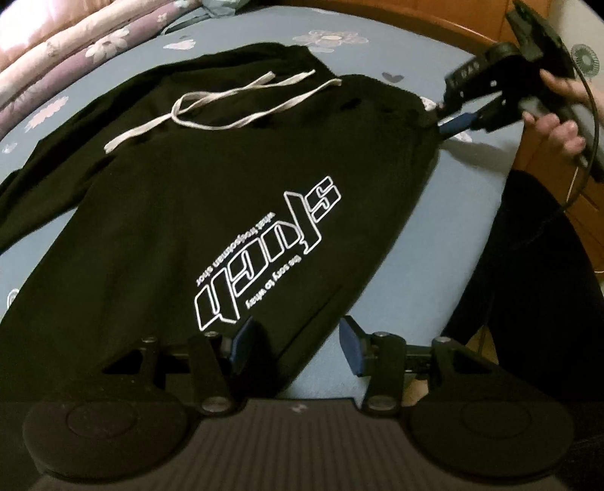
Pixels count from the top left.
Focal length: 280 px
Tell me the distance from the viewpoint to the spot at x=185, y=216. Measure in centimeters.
Approx. 21.5 centimeters

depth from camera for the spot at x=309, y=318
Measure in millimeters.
Approx. 175 millimeters

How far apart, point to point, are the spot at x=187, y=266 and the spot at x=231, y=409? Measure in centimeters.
Approx. 15.2 centimeters

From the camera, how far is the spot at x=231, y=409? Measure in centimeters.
Approx. 6.0 centimeters

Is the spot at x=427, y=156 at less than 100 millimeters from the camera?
No

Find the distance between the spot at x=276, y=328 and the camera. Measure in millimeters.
Approx. 171 millimeters

